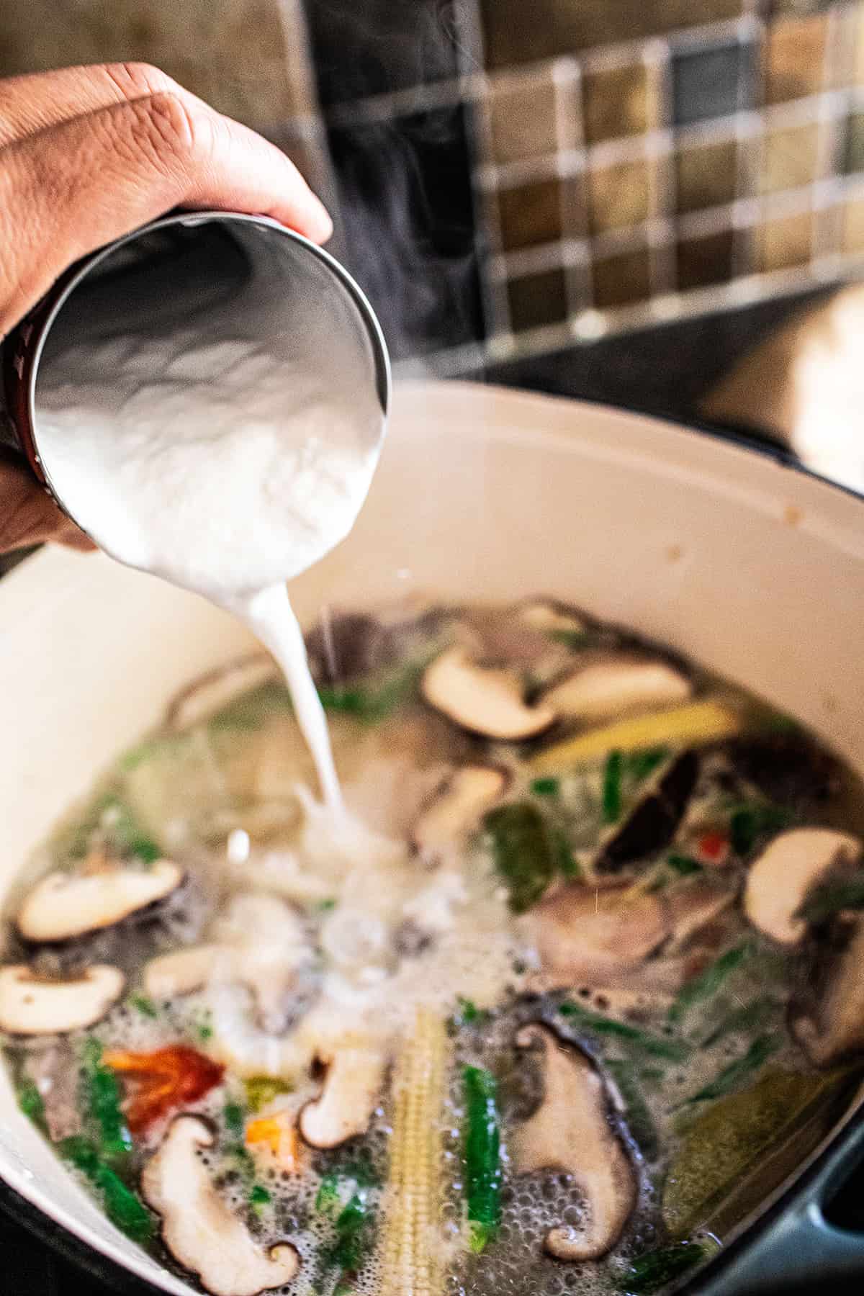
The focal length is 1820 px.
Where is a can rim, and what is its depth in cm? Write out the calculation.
Position in the image: (162, 225)
Edge pixels: (27, 362), (351, 276)
Span in the image = sqrt((351 - 27)**2 + (362 - 276)**2) = 335 px
Real span ~ 6.8 cm
Distance = focal length * real span / span in the image = 1820 * 6.8 / 335 = 36.9 cm
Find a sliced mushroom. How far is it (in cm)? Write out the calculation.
Position in the image: (577, 1147)
Edge pixels: (546, 1028), (600, 1256)
Span in the image = sqrt((600 - 546)**2 + (1256 - 1028)**2) = 234 px
Real span ~ 5.3 cm
Distance = focal length * real span / span in the image = 1820 * 5.3 / 234 = 41.2 cm
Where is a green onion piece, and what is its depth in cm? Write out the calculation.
Position in the image: (482, 1155)
Edge pixels: (479, 1067), (483, 1248)
Span in the image = sqrt((483 - 479)**2 + (1248 - 1067)**2) = 181 px
Real span ~ 4.1 cm
Distance = focal length * real span / span in the image = 1820 * 4.1 / 181 = 41.2 cm
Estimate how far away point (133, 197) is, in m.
0.35
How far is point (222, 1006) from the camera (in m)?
0.45
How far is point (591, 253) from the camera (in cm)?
58.9
